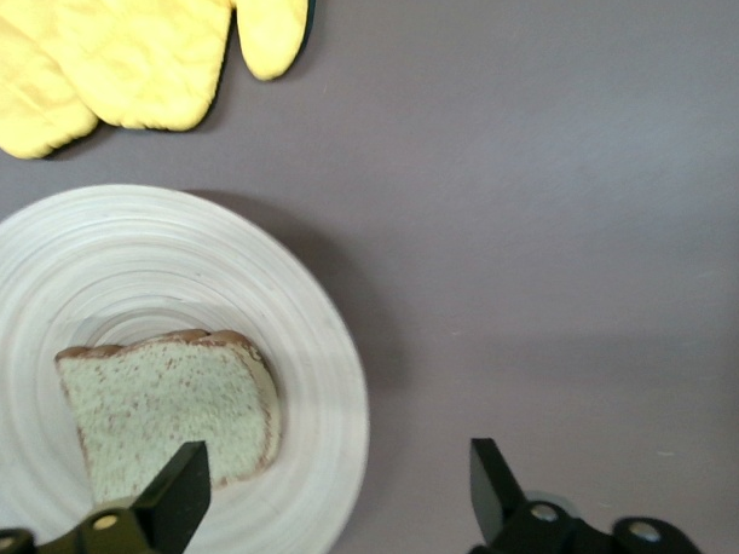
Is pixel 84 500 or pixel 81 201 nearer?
pixel 81 201

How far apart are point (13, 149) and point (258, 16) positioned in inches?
7.21

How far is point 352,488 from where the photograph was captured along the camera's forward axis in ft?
0.978

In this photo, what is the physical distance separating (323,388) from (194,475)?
16.3 centimetres

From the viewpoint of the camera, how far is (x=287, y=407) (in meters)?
0.312

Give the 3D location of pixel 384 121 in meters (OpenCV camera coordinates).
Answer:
(0.009, -0.101, 0.303)

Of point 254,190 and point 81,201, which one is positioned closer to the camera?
point 81,201

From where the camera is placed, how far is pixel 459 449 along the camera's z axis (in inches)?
13.09

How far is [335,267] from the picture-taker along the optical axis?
1.053 feet

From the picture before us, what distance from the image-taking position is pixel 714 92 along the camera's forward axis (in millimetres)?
286

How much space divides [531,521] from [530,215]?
23.5 cm

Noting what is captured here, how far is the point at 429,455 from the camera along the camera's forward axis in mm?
335

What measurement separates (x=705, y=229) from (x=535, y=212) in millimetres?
109

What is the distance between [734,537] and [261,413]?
0.341 meters

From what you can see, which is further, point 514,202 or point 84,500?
point 84,500

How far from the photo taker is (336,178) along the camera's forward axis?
12.25 inches

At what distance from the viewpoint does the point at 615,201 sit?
300 mm

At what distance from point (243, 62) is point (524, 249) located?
0.219 metres

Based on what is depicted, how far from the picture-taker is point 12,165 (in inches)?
12.71

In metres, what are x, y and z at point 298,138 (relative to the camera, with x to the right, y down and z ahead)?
(-0.047, -0.091, 0.309)

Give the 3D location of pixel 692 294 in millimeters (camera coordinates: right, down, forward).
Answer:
(212, 12, 304)
